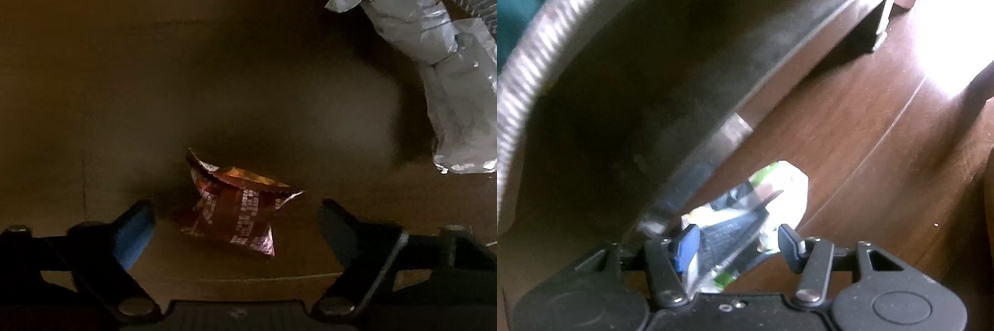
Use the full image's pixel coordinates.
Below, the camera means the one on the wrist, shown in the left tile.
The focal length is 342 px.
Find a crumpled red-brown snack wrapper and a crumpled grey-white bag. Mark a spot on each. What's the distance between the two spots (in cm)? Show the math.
Crumpled red-brown snack wrapper: pixel (235, 207), depth ≈ 16.7 cm
Crumpled grey-white bag: pixel (445, 58), depth ≈ 15.3 cm
Gap in the image plane ≈ 13.4 cm
Depth gap = 16.7 − 15.3 = 1.4 cm
Straight-line distance = √(gap in the image plane² + depth gap²) = √(13.4² + 1.4²) = 13.5 cm
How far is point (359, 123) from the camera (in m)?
0.18
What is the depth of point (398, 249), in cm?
8.0
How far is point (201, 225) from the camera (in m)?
0.17
